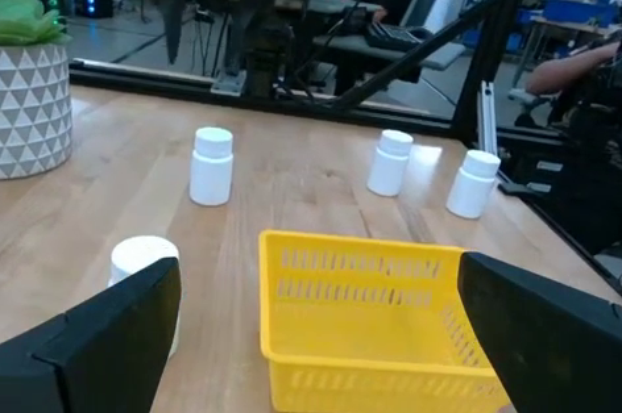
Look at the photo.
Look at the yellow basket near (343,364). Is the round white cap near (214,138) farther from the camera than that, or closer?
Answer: farther
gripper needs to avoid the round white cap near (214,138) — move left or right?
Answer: right
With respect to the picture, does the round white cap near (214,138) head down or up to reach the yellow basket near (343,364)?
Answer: down
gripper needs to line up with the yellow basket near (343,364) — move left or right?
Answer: right
